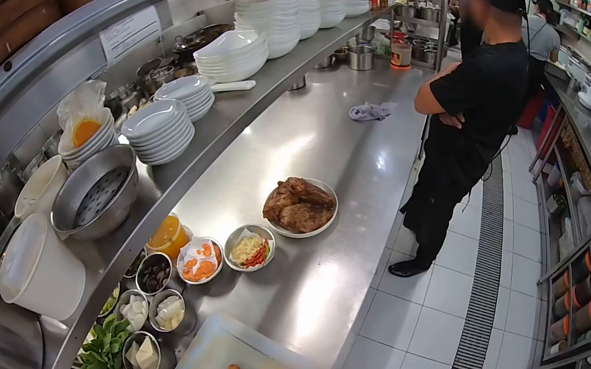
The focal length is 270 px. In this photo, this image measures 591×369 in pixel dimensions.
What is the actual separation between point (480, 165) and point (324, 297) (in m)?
0.735

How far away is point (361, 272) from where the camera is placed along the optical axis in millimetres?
703

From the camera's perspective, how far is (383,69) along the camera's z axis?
1.825m

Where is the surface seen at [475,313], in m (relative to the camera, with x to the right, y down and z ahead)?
(1.147, 0.793, 1.282)

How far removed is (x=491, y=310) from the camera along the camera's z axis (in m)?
1.264

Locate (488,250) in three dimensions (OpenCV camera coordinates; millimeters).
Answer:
(1406, 445, 1559)

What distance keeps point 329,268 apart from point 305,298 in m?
0.113

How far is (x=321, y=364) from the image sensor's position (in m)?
0.534

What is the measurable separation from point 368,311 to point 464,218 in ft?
3.562

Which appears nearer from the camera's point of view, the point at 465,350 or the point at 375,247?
the point at 375,247

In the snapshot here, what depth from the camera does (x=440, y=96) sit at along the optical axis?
0.709 meters

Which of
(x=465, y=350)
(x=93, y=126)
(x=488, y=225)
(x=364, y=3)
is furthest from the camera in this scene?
(x=488, y=225)

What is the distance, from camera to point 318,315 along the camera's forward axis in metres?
0.635

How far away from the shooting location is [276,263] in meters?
0.775

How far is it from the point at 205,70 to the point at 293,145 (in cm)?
102.4

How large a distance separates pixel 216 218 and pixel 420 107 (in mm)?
1428

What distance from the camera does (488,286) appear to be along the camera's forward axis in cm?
137.9

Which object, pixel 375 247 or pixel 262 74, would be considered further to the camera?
pixel 375 247

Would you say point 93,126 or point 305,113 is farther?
point 305,113

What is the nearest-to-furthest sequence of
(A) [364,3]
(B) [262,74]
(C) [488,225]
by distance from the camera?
(B) [262,74]
(A) [364,3]
(C) [488,225]

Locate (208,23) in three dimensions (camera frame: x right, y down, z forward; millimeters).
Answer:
(-1175, -2179, 3006)

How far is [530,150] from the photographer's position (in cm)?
217.7

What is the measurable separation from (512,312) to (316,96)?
1896 millimetres
